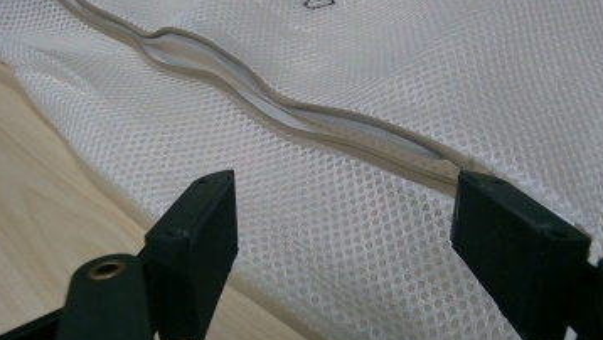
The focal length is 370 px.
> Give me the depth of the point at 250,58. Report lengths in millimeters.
Approximately 207 mm.
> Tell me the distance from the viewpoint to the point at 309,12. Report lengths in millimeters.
Roughly 234 mm from the viewpoint.
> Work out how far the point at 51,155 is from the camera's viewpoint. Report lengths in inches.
About 7.7 in.
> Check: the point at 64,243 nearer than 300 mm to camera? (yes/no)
yes
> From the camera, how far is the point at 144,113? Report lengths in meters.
0.196 m from the camera.
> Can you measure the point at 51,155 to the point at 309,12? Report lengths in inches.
Around 6.7 in, point to point.
